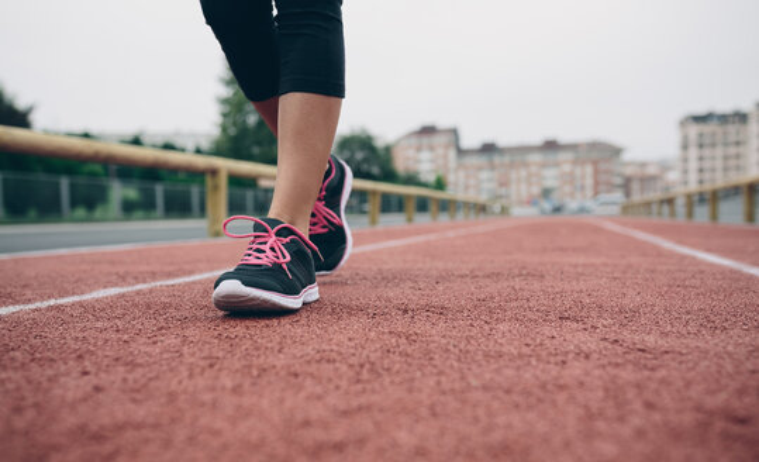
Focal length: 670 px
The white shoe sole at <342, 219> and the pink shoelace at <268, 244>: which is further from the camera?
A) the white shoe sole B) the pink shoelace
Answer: A)
